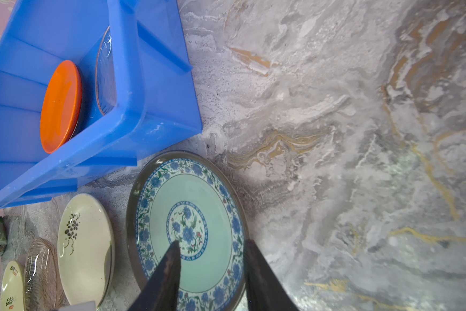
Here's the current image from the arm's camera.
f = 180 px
Panning which way, right or left, would bring the orange plate at (63, 97) through the centre of the view before it exits?

left

If the camera swivels sideways, in which direction, left or right, is the orange plate at (63, 97) lost before it is ever centred?

right

